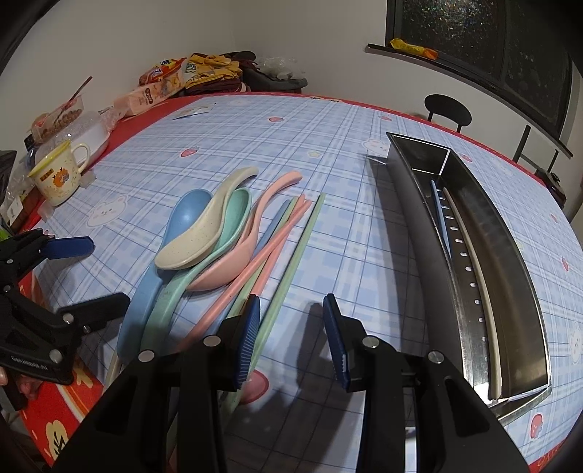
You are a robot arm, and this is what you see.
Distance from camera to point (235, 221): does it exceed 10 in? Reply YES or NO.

NO

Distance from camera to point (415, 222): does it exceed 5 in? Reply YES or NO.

YES

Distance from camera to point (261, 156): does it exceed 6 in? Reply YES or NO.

YES

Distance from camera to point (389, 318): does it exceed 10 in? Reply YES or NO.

NO

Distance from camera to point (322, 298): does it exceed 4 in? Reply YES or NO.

YES

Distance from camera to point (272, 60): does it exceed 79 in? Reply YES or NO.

NO

